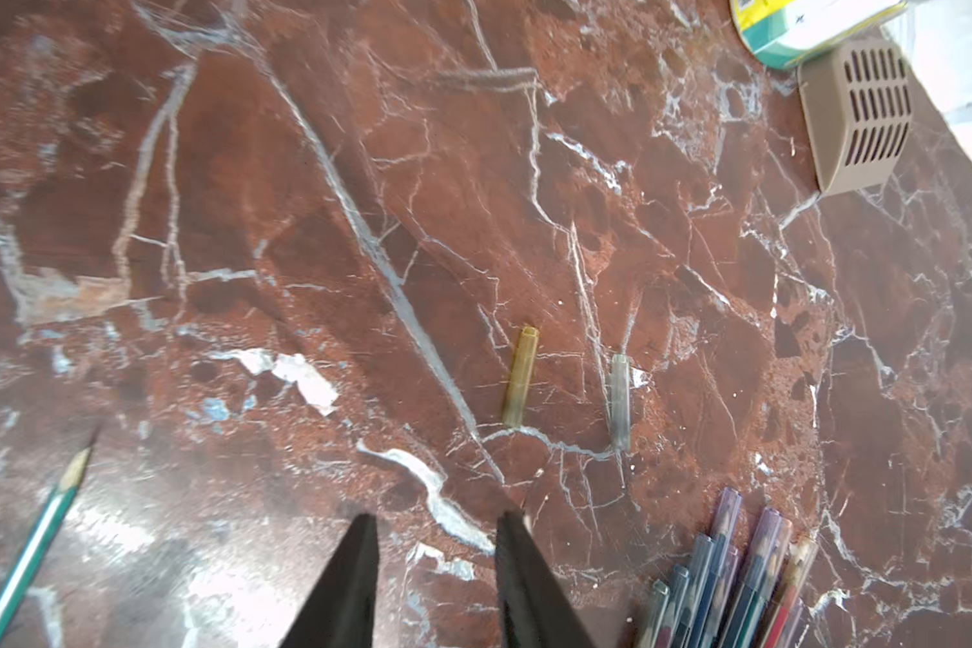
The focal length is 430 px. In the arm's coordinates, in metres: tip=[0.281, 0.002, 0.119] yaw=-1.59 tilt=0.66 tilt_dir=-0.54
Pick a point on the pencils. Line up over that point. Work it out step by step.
Pencils: pixel (720, 591)
Going straight down, the gripper lands at: (350, 431)
Gap right in the picture ≈ 0.215 m
Gap up in the picture ≈ -0.101 m
Picture right, in the arm's axes = (cos(yaw), sin(yaw)) = (cos(-1.59), sin(-1.59)) = (-0.019, -1.000)
Picture up, in the arm's axes = (-sin(yaw), cos(yaw)) = (1.000, -0.019)
Move = gap right × picture right + gap up × picture up = 0.215 × (-0.019, -1.000) + (-0.101) × (1.000, -0.019) = (-0.105, -0.213) m
Target = tip + move = (0.281, 0.002) + (-0.105, -0.213) = (0.176, -0.211) m
Distance to move = √((-0.105)² + (-0.213)²) = 0.237 m
Lined up already (within 0.02 m)? 0.237 ≥ 0.02, so no
